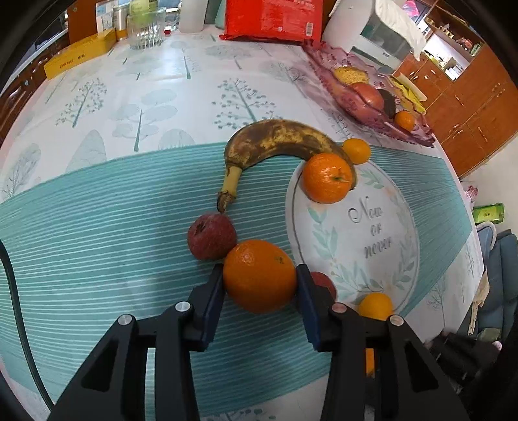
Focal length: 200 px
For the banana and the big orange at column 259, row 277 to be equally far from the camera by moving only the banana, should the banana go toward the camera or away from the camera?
Toward the camera.
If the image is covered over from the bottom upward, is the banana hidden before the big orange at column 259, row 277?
No.
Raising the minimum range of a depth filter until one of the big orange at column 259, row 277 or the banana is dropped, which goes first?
The big orange.
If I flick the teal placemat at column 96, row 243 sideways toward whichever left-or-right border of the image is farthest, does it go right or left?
Right.
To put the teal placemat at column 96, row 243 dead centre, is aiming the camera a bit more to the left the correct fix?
Yes.
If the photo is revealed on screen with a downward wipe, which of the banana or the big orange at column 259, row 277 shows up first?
The banana.
